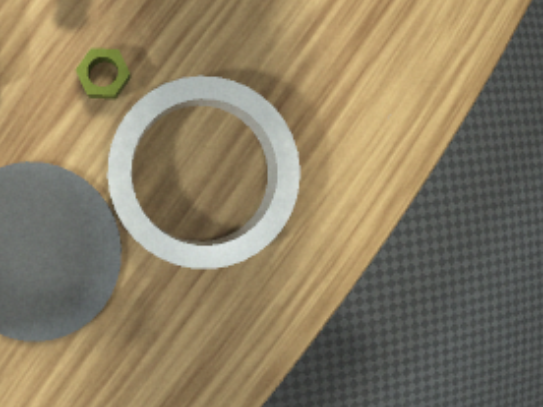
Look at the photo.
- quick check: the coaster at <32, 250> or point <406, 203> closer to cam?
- The coaster at <32, 250>
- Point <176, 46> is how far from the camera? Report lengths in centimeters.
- Approx. 31 cm
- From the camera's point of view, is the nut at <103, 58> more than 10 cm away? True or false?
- True
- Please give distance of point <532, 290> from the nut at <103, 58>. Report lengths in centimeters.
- Approx. 136 cm
